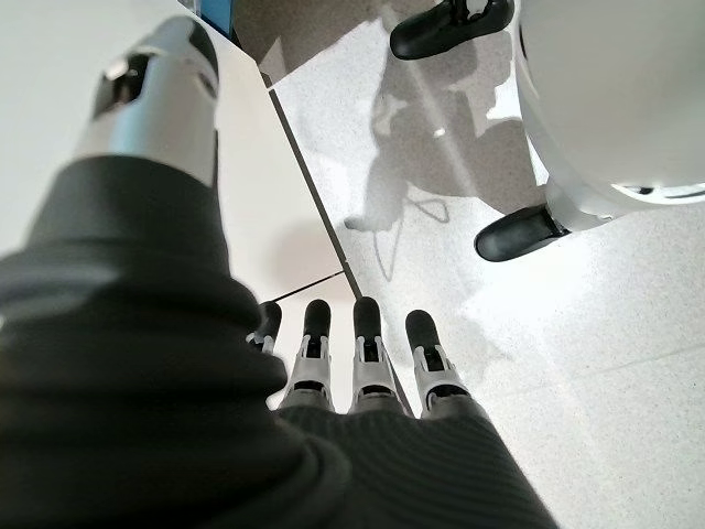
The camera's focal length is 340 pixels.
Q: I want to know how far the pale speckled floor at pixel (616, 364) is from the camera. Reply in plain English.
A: Maybe 552 mm.
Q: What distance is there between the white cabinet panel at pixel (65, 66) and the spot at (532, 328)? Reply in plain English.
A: Approximately 674 mm.
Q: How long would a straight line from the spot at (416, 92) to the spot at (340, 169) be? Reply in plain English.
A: Around 187 mm.
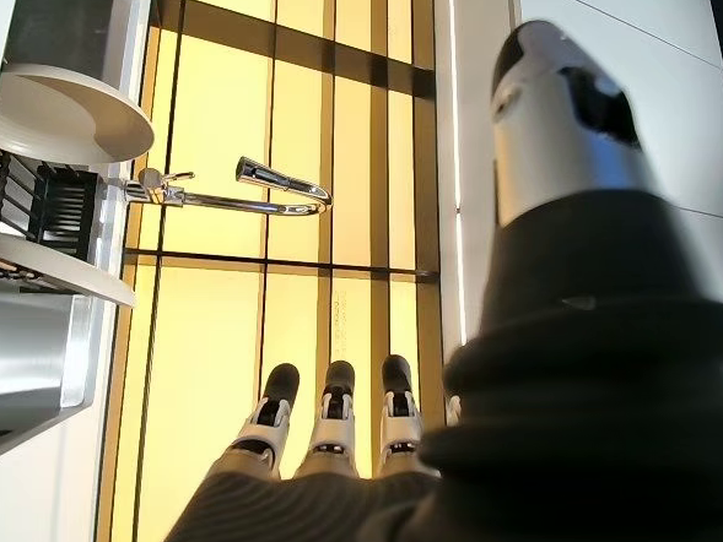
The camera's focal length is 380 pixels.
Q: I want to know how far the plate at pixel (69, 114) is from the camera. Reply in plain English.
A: Maybe 443 mm.
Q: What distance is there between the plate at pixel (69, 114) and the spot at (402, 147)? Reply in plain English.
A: Approximately 825 mm.
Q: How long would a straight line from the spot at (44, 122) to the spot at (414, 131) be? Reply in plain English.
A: Around 898 mm.
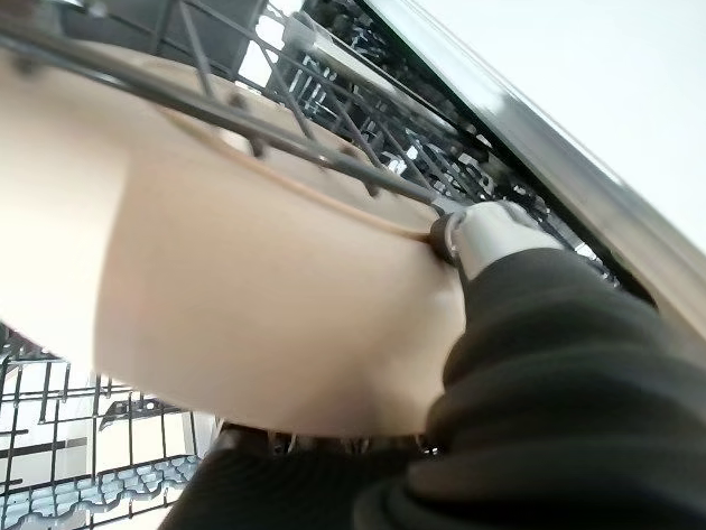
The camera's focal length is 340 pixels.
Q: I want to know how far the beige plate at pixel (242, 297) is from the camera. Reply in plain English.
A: Maybe 78 mm.
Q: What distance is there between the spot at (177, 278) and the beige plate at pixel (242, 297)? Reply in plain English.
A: Approximately 14 mm.
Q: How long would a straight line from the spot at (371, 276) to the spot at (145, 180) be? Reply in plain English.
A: Around 56 mm.
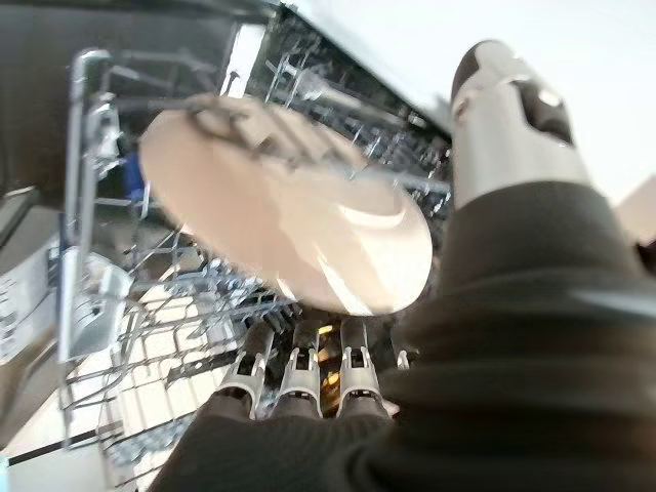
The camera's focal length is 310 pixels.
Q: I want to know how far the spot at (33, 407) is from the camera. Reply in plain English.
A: Maybe 370 mm.
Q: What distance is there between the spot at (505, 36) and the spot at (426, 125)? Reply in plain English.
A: Approximately 89 mm.
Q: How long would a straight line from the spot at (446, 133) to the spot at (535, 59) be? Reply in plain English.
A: Around 85 mm.
